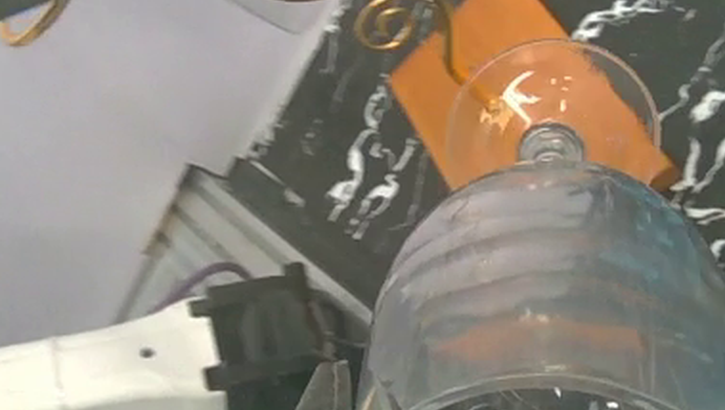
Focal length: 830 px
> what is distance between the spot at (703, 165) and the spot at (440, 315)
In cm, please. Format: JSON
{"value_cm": 39.5}
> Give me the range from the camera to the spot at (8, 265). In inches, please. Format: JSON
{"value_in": 28.6}
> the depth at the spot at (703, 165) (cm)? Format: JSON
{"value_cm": 46.8}
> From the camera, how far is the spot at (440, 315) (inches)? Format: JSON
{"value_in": 4.7}
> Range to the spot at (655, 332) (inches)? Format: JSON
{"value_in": 4.3}
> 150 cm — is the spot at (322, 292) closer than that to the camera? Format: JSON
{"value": true}
